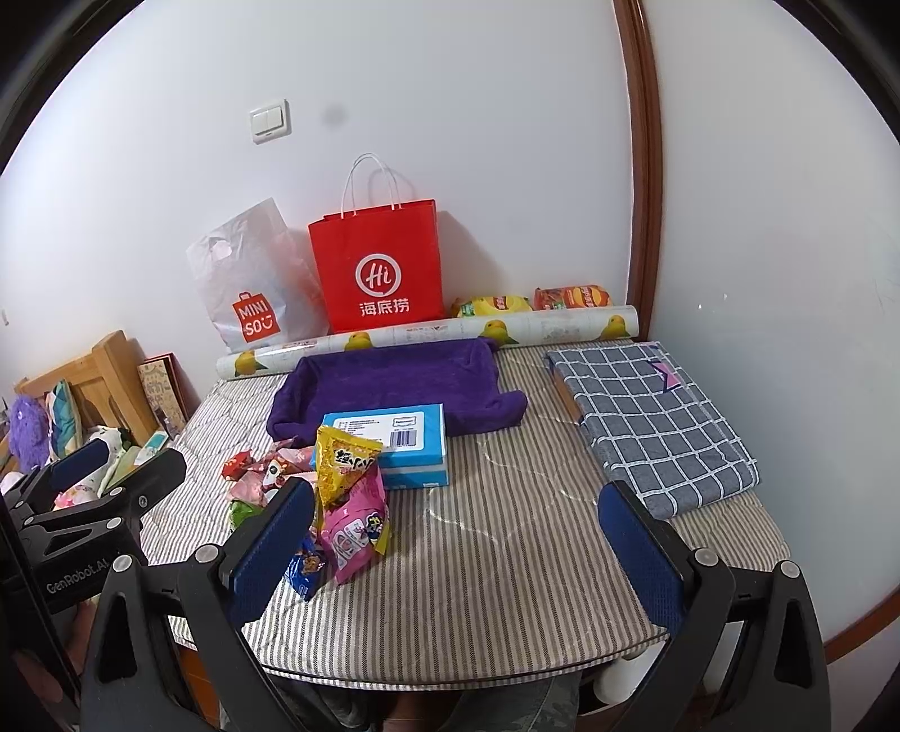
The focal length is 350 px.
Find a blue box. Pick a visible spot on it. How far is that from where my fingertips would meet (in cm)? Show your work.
Where the fingertips would meet: pixel (459, 477), depth ≈ 12.9 cm
Blue box: pixel (410, 433), depth ≈ 38.7 cm
Ahead = object depth − fingertip depth = 38.7 − 12.9 = 25.8 cm
Right of the fingertips ≈ -5.3 cm
Down from the fingertips ≈ 2.1 cm
Straight-line distance = √(ahead² + right² + down²) = √(25.8² + (-5.3)² + 2.1²) = 26.4 cm
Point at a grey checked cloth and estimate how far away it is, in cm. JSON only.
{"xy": [657, 436], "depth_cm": 39.4}
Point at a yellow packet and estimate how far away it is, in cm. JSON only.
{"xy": [345, 456], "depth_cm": 33.4}
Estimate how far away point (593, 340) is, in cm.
64.2
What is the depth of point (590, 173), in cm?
61.5
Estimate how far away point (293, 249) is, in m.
0.583
